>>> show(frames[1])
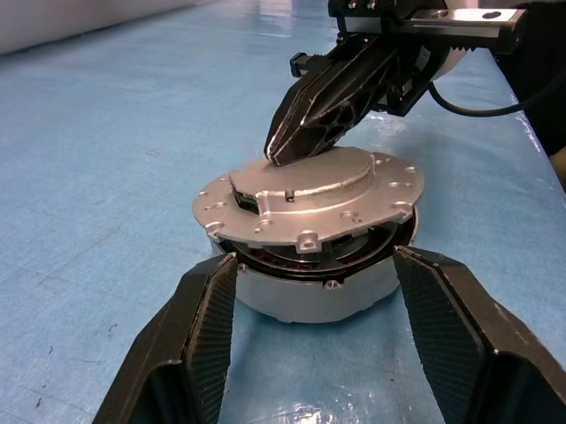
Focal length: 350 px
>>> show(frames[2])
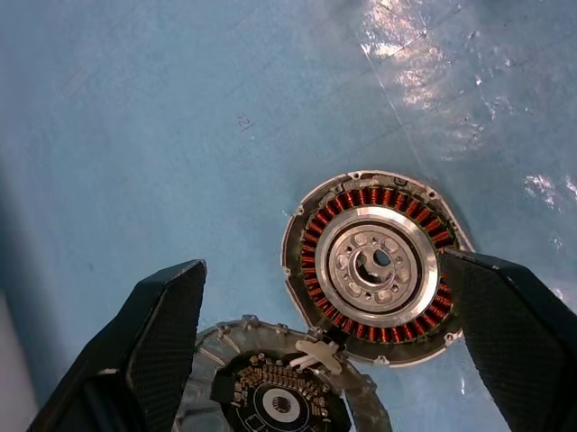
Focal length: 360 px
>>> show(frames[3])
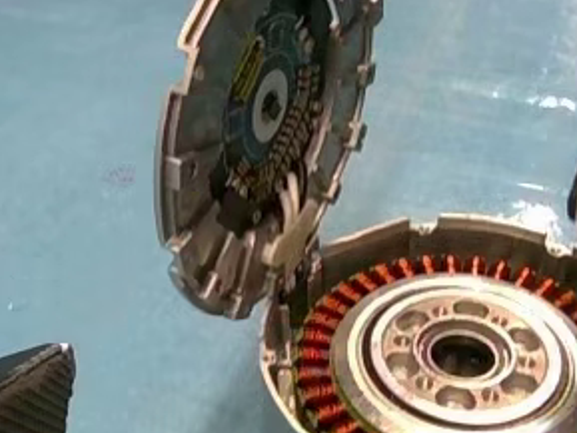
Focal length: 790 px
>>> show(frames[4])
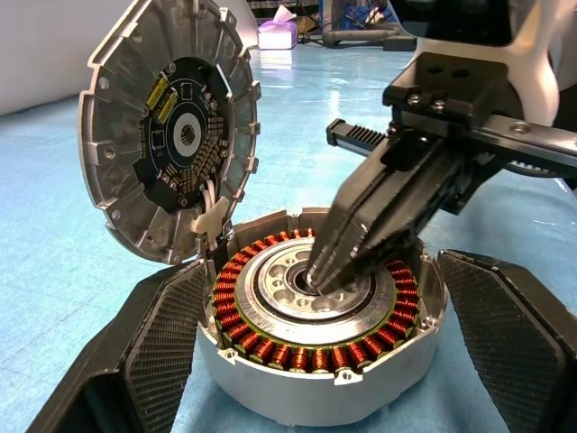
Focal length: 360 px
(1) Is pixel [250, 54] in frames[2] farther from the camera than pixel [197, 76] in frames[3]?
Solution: Yes
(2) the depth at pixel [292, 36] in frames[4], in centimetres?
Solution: 96.5 centimeters
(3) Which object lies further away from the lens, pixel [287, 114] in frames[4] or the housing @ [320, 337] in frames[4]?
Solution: Pixel [287, 114] in frames[4]
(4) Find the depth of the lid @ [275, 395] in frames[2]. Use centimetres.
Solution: 13.9 centimeters
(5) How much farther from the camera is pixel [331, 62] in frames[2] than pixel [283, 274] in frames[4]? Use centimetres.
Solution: 6.2 centimeters
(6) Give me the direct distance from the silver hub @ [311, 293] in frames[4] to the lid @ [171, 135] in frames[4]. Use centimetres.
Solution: 7.3 centimeters
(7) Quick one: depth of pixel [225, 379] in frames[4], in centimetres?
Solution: 11.2 centimeters
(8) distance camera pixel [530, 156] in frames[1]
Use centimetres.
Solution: 26.3 centimeters
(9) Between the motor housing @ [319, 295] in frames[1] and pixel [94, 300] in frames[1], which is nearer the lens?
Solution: The motor housing @ [319, 295] in frames[1]
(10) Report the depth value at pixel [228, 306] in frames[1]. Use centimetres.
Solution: 9.9 centimeters
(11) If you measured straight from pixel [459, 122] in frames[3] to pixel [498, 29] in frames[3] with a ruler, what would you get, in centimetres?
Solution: 10.0 centimeters
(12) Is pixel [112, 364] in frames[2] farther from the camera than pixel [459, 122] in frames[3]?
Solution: No
